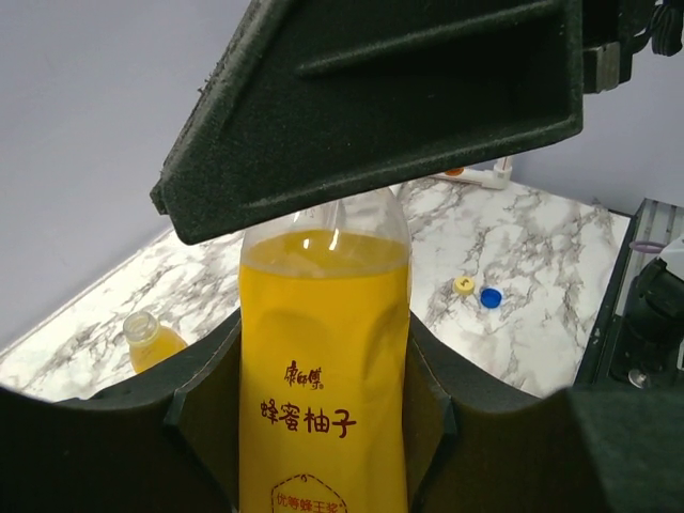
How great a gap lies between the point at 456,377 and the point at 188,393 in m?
0.050

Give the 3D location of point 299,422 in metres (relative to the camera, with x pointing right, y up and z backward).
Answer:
(-0.010, -0.036, -0.094)

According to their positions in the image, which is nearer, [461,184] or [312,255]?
[312,255]

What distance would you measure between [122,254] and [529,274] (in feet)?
2.302

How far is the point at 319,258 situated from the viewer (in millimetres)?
93

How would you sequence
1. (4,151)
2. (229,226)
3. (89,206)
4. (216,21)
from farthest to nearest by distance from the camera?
(216,21), (89,206), (4,151), (229,226)

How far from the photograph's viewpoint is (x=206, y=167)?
2.90 inches

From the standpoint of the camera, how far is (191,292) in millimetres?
685

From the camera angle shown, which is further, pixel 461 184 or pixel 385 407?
pixel 461 184

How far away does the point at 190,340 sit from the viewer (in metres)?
0.618

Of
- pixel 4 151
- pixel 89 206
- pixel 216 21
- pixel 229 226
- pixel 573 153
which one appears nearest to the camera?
pixel 229 226

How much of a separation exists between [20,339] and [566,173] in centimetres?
99.8

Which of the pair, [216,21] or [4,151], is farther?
[216,21]

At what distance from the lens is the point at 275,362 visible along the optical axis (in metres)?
0.094

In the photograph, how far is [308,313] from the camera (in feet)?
0.299

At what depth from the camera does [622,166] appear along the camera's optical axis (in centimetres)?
75.0

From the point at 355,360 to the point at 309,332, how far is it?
0.012 m

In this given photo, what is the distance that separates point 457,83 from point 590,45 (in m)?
0.031

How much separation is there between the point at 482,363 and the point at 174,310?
470mm

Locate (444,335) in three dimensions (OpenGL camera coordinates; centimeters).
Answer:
(14.1, -10.5, -60.2)

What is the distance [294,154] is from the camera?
0.255ft

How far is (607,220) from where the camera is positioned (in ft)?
2.448

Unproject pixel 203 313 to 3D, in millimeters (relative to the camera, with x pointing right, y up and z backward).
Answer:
(-222, -81, -653)
